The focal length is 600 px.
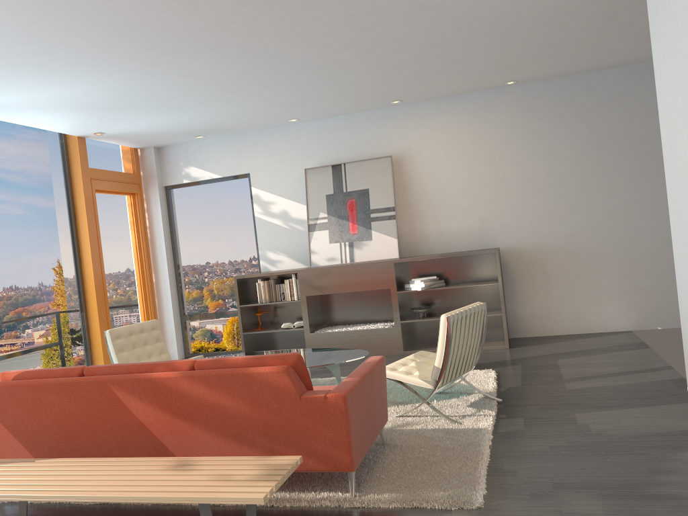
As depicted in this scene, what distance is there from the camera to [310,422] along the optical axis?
320 centimetres

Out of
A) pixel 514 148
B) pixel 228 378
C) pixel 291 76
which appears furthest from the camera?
pixel 514 148

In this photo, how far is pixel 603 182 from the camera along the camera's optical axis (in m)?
7.17

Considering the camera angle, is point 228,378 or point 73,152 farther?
point 73,152

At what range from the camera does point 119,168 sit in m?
8.42

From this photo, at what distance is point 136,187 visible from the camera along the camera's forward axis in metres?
8.57

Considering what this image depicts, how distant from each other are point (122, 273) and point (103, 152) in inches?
65.8

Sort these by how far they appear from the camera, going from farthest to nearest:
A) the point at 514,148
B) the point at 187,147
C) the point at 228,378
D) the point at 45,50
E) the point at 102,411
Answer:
the point at 187,147 → the point at 514,148 → the point at 45,50 → the point at 102,411 → the point at 228,378

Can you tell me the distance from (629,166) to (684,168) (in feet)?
13.1

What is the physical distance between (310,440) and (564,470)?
145 cm

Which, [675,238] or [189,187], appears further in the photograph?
[189,187]

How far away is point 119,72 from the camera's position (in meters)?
5.26

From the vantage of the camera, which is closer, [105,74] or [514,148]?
[105,74]

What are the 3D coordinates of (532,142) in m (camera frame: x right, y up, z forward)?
(2.33, 1.37, 7.37)

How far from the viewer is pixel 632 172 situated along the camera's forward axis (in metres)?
7.08

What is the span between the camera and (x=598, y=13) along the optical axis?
5.12m

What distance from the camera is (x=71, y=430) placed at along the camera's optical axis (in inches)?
143

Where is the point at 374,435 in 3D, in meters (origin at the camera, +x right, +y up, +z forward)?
(0.19, -1.13, 3.68)

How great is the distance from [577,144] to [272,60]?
3960mm

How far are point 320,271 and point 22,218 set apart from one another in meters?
3.49

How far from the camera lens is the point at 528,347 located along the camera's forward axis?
685 cm

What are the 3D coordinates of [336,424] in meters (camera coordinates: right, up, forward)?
(-0.04, -0.91, 3.16)

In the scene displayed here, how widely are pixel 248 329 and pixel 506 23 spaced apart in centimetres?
495
